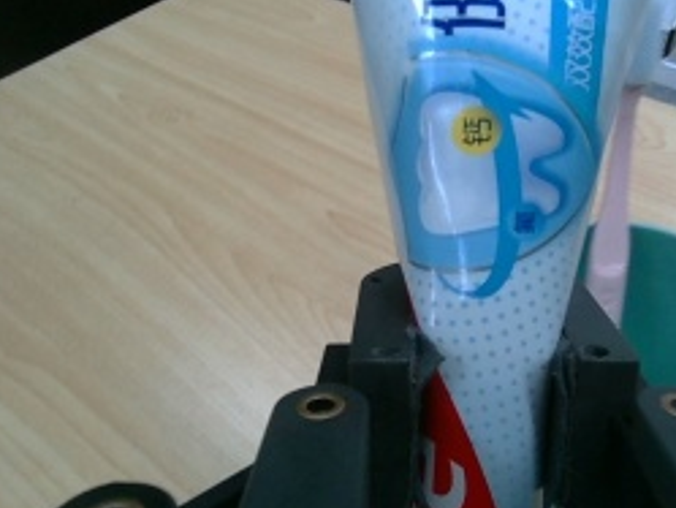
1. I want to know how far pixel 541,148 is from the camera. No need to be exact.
~6 centimeters
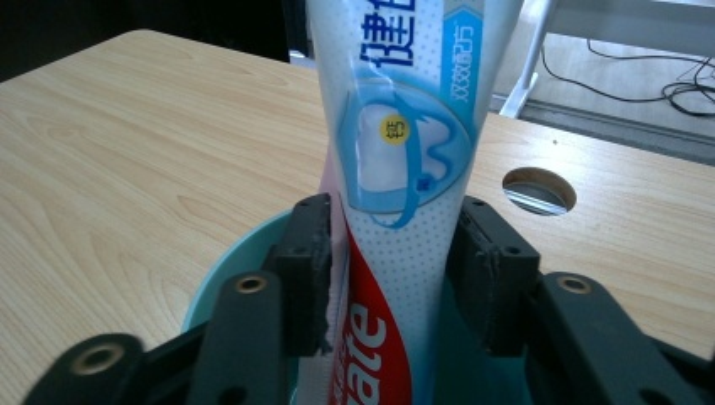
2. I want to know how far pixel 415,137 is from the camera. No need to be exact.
~6 centimeters
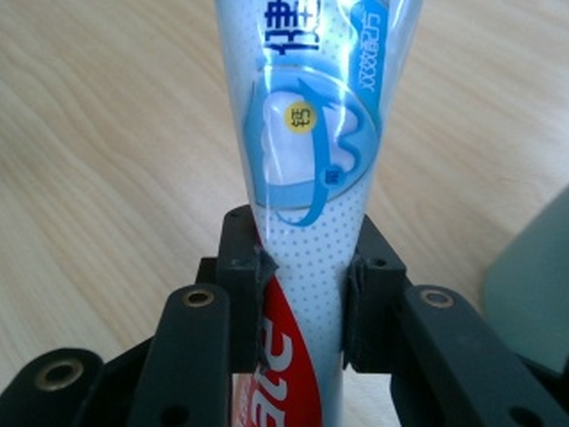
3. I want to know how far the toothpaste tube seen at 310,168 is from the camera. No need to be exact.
~7 centimeters
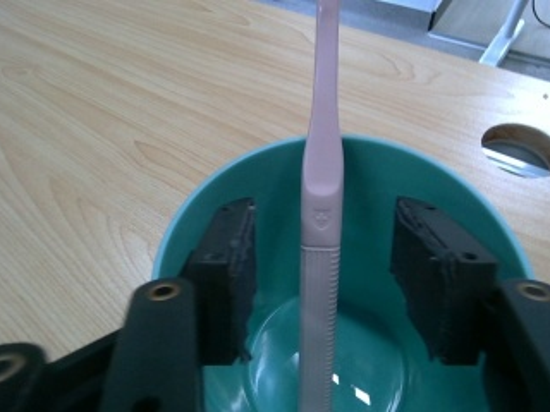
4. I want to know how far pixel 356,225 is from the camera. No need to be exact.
~14 centimeters
